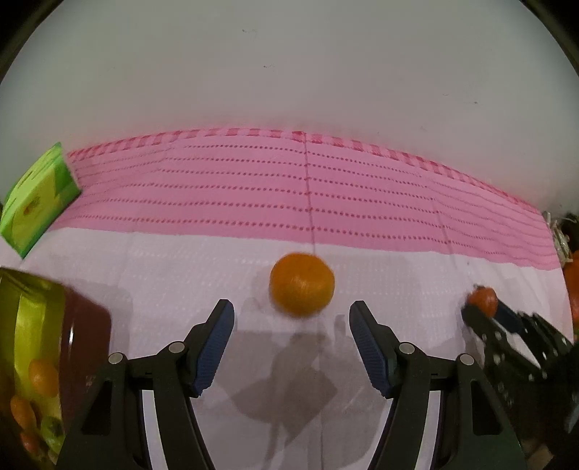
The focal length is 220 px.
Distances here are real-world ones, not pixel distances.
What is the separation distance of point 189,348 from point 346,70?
0.269 metres

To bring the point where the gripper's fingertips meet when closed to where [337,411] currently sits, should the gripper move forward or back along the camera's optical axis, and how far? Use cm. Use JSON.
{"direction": "back", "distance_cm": 2.2}

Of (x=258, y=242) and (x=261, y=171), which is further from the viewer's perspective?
(x=261, y=171)

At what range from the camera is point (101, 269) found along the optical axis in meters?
0.137

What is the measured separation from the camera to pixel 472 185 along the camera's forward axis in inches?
9.99

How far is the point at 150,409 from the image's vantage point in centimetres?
9.2

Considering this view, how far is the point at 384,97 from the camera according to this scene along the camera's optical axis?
200 millimetres

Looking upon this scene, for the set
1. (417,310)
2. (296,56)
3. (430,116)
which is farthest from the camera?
(430,116)

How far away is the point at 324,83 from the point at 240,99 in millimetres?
96

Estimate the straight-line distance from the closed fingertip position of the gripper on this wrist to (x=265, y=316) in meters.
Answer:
0.022

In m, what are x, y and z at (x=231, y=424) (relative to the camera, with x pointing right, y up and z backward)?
(-0.036, -0.109, -0.098)

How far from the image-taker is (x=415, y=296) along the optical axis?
0.509 feet

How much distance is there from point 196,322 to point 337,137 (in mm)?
251

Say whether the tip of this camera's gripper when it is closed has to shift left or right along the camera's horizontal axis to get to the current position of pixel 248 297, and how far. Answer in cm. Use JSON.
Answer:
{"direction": "left", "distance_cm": 2.8}

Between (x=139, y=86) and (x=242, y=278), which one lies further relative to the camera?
(x=139, y=86)

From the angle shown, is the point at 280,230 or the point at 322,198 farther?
the point at 322,198

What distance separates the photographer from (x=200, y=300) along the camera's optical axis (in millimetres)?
139

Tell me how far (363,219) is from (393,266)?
0.165 feet

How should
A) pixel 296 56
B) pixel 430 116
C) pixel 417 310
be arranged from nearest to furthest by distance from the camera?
1. pixel 417 310
2. pixel 296 56
3. pixel 430 116

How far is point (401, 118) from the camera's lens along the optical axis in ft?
0.724

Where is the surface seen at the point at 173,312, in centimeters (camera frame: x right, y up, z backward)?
(-7.9, -4.7, -13.2)

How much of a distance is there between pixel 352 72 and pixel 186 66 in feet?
0.597

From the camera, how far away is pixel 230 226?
0.173 metres

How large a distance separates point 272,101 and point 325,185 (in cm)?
11.9

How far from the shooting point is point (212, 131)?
234 mm

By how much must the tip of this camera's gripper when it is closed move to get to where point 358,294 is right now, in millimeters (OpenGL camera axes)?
(49, -2, -22)

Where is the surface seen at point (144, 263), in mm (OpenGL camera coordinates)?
(-114, -15, -147)
